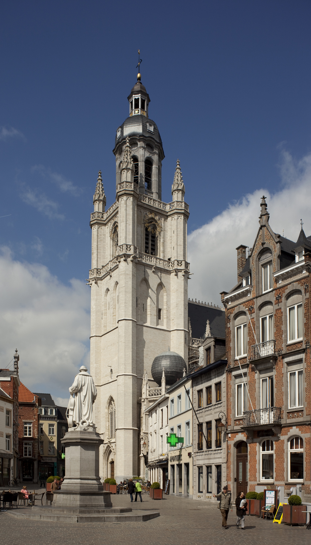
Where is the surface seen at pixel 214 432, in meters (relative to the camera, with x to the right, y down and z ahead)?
(3.43, 9.32, 33.69)

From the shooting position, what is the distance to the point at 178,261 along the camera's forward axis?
70.5 m

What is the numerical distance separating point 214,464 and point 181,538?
18342 millimetres

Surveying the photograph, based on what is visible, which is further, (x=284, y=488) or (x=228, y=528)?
(x=284, y=488)

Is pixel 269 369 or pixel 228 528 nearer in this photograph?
pixel 228 528

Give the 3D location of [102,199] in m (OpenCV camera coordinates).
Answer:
(-7.06, -9.75, 77.12)

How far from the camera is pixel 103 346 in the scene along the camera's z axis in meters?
69.1

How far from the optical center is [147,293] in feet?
224

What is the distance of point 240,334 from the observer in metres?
31.7

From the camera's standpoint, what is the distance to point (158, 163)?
78.4 m

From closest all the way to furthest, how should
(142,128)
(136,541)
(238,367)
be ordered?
(136,541) < (238,367) < (142,128)

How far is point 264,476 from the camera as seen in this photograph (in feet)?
91.5

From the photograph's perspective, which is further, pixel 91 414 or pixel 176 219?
pixel 176 219

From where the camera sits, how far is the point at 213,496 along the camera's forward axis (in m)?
33.0

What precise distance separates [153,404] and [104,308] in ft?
66.8

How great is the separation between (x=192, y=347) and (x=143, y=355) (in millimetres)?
8057

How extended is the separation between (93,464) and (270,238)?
15.4 meters

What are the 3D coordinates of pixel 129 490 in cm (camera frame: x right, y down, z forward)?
(-147, 1240, 3291)

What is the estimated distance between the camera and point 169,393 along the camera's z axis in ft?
152

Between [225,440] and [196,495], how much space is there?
6116 mm

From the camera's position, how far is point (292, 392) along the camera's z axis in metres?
27.0

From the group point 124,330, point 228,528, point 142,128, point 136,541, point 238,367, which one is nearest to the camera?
point 136,541

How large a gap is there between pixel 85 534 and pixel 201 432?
21.0 meters
